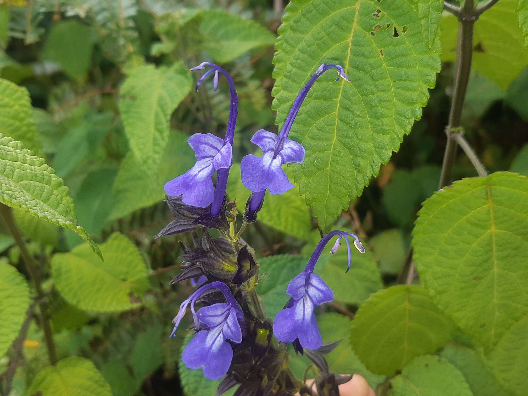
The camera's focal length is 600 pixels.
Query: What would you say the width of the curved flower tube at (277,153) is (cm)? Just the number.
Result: 1.4
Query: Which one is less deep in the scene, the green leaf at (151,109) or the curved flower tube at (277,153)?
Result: curved flower tube
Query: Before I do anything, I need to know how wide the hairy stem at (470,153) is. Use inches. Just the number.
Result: 0.1
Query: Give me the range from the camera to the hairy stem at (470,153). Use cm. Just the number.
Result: 21.0
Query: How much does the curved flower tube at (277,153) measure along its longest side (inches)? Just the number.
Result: 1.8
